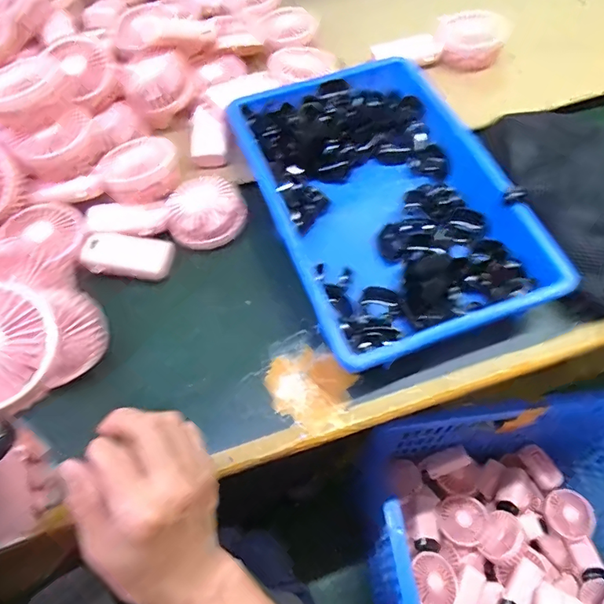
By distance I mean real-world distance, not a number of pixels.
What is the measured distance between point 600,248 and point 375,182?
0.252m

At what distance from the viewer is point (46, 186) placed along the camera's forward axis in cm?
53.2

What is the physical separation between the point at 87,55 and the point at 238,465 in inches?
21.09

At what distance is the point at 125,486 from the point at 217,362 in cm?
21.1

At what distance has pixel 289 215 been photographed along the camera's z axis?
521 mm

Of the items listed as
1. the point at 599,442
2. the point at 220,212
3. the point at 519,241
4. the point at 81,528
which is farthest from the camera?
the point at 599,442

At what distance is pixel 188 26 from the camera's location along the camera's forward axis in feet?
2.040

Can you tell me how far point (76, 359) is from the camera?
434mm

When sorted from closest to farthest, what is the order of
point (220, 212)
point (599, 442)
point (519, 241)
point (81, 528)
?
point (81, 528) → point (519, 241) → point (220, 212) → point (599, 442)

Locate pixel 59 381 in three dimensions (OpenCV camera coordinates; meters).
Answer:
(-0.227, 0.075, 0.431)

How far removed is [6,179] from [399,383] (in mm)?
466

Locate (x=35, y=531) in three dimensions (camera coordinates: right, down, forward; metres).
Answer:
(-0.229, 0.197, 0.395)

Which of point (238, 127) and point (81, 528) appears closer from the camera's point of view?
point (81, 528)

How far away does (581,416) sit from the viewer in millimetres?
893

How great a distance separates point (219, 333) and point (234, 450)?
0.416 feet

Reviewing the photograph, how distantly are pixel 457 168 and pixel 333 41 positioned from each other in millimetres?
699

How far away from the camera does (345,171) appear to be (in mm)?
566

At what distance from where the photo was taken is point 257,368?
469 mm

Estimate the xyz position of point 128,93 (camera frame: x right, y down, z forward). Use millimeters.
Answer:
(-220, -265, 587)

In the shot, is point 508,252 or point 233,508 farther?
point 233,508

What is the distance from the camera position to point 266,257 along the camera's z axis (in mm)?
513

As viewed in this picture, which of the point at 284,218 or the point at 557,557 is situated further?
the point at 557,557

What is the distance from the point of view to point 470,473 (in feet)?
3.107
